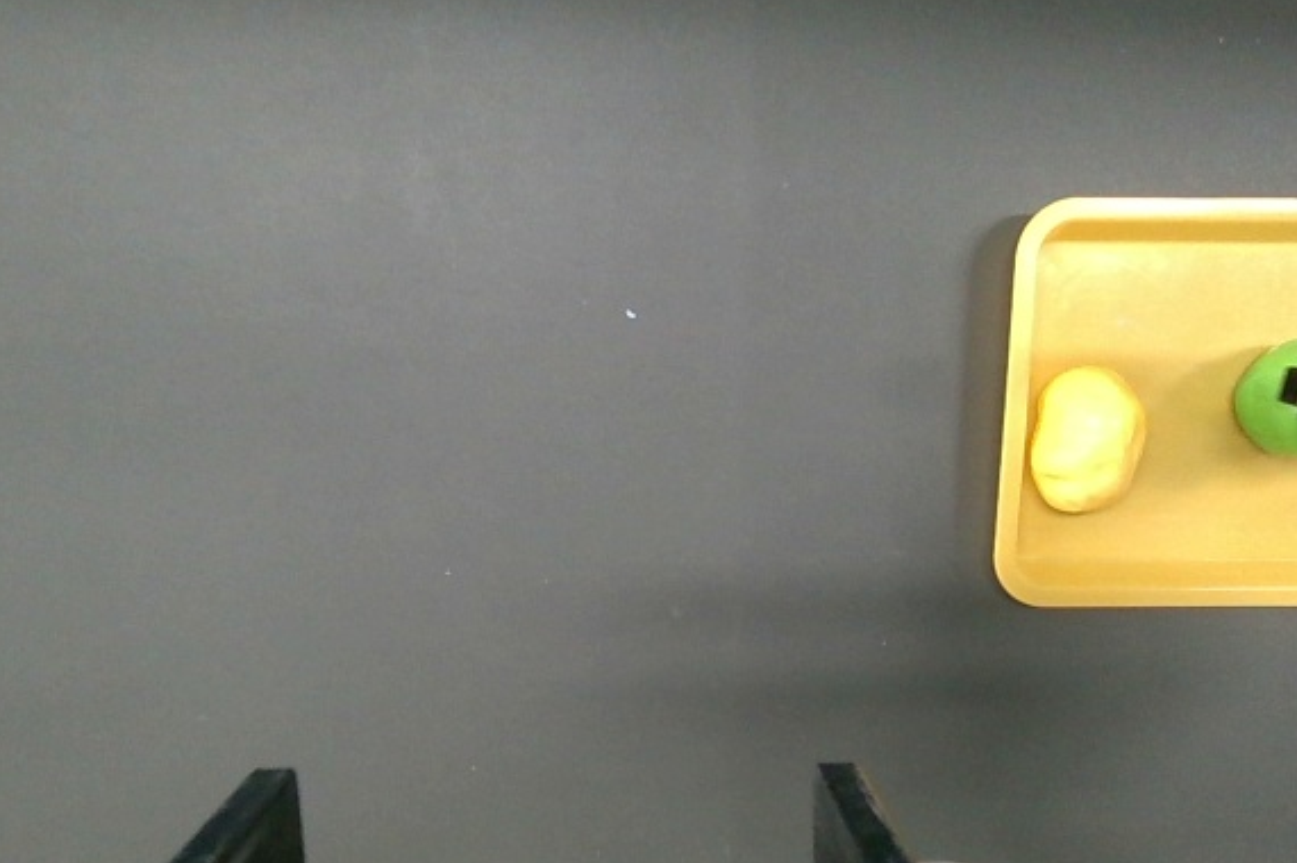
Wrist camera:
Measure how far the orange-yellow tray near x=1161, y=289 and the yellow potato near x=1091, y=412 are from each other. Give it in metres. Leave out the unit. 0.110
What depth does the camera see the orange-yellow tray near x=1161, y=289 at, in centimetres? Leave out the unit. 57.3
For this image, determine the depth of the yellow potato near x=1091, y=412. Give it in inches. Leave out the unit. 21.3
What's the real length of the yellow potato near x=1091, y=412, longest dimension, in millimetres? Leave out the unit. 91
